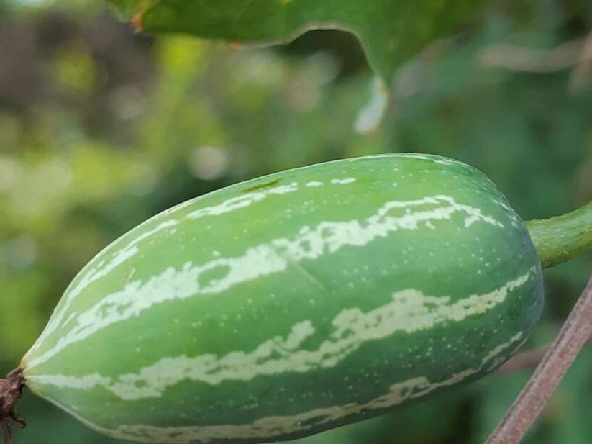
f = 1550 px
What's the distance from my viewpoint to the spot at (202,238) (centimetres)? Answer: About 13.6 centimetres.
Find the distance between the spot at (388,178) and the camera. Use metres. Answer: About 0.140 metres.
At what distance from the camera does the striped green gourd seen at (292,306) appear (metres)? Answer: About 0.131 metres.
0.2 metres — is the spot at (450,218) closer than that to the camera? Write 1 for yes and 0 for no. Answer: 1
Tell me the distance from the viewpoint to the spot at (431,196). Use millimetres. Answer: About 139 millimetres.
